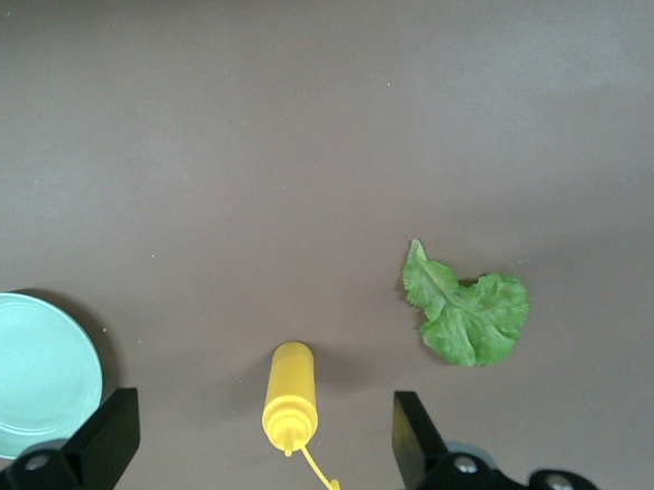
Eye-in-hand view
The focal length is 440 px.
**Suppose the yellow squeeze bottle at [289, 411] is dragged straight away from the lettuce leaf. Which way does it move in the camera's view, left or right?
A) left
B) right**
A) left

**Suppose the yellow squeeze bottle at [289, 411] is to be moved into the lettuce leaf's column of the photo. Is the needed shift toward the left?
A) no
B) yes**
A) no

